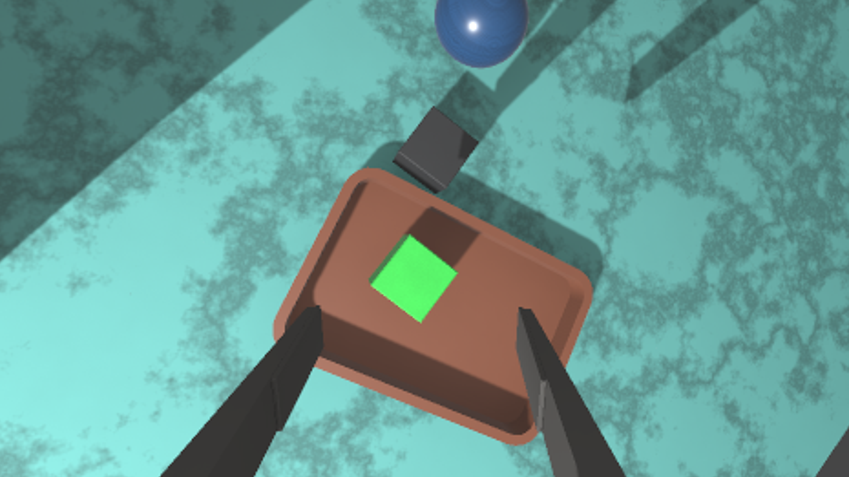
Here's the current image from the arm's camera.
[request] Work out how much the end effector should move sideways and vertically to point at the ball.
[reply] Shift it 29 mm right and 124 mm up.
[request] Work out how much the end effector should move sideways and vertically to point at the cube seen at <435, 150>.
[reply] Shift it 2 mm right and 48 mm up.
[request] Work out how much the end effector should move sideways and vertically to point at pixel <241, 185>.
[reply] Shift it 117 mm left and 26 mm up.
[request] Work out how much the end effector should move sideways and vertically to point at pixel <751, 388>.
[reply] Shift it 254 mm right and 149 mm down.
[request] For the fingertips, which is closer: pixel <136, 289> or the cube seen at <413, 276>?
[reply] The closer one is the cube seen at <413, 276>.
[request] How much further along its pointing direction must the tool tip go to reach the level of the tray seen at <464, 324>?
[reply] It's 119 mm.
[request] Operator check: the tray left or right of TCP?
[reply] I'd say right.
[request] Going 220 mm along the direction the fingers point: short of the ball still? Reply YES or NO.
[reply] NO
